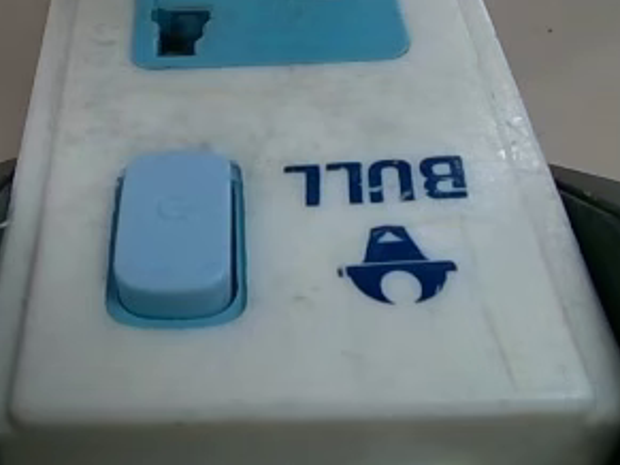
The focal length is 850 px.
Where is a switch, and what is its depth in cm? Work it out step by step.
Position in the image: (173, 235)
Edges: (111, 237), (241, 237)
Size in pixels = 241 - 111 = 130 px
Actual size ≈ 1.2 cm
Depth = focal length × actual size / size in pixels = 850 × 1.2 / 130 = 7.8 cm
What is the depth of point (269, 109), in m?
0.092
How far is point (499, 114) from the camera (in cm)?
9.0
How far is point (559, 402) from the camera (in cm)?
6.6
